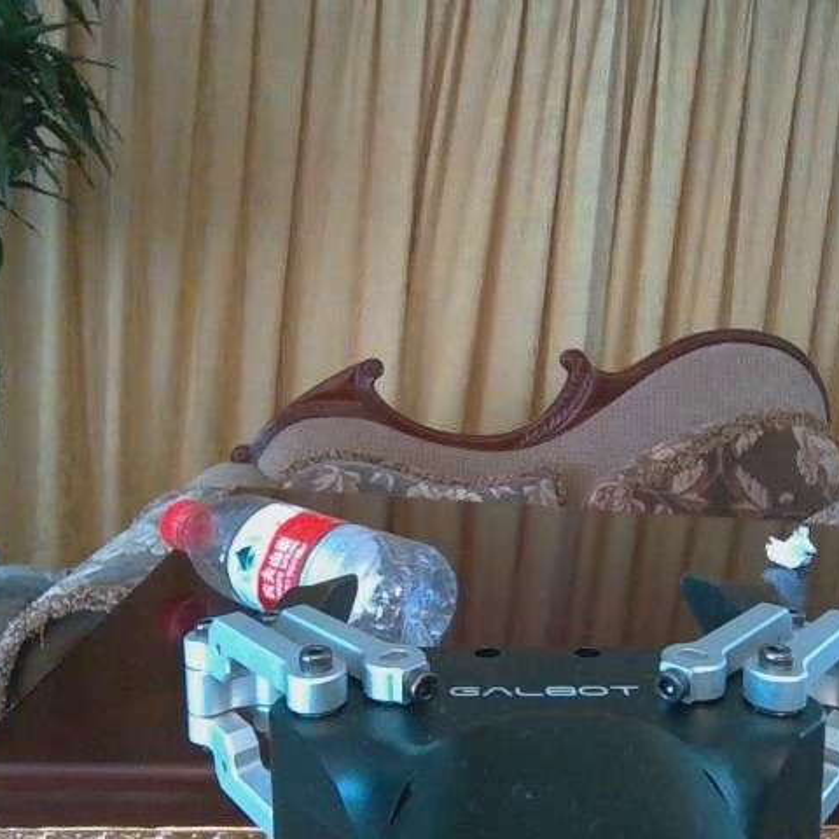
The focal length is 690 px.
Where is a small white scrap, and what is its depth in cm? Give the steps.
Location: (792, 551)
Edges: (768, 558), (810, 542)
Span in the image = sqrt((810 - 768)^2 + (558 - 542)^2) = 45 px
Actual span: about 3.8 cm
Distance from the camera = focal length * actual span / span in the image = 690 * 3.8 / 45 = 58.3 cm
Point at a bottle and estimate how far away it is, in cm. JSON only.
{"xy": [252, 546], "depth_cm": 37.8}
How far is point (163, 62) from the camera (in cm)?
214.4
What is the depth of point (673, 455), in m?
1.75
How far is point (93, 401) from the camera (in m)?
2.24
